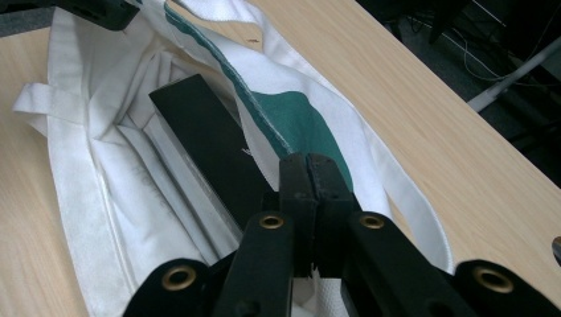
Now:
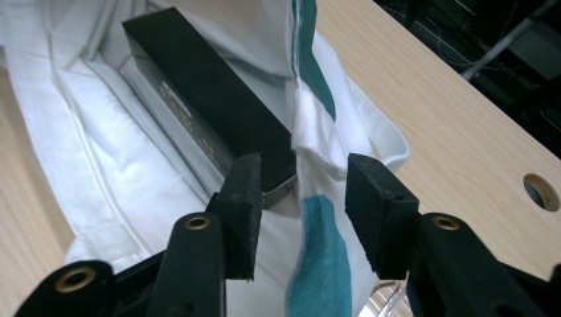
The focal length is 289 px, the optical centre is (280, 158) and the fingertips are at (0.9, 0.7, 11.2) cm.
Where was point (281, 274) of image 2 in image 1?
out of view
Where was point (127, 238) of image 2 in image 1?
out of view
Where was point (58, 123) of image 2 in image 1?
[87, 194]
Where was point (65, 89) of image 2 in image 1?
[96, 158]
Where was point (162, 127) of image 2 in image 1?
[183, 197]
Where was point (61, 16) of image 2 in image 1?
[98, 82]
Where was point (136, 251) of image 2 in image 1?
out of view
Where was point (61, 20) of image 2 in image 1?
[98, 86]
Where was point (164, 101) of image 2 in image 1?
[187, 164]
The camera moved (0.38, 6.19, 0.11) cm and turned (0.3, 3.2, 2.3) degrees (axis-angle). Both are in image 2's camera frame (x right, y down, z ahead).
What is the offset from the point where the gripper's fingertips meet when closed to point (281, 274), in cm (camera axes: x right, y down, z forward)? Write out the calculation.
Same point in image 1: out of view, so can't triangulate
Depth by eye ~ 20.1 cm
Right of the camera = (x - centre x) * depth / focal length = (281 - 280) * 20.1 / 289 = 0.1 cm
Down from the camera = (y - centre y) * depth / focal length = (274 - 158) * 20.1 / 289 = 8.1 cm
From the fingertips = (right, down, depth) - fingertips = (0.1, 8.1, 20.1) - (0.9, 0.7, 11.2) = (-0.8, 7.4, 8.9) cm
Would the fingertips close on that exact spot? no
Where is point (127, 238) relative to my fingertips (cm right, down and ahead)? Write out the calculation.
Same point in image 1: out of view, so can't triangulate
Depth by eye ~ 18.1 cm
Right of the camera = (x - centre x) * depth / focal length = (127 - 280) * 18.1 / 289 = -9.6 cm
Down from the camera = (y - centre y) * depth / focal length = (238 - 158) * 18.1 / 289 = 5.0 cm
From the fingertips = (right, down, depth) - fingertips = (-9.6, 5.0, 18.1) - (0.9, 0.7, 11.2) = (-10.5, 4.3, 6.9) cm
Would the fingertips close on that exact spot? no
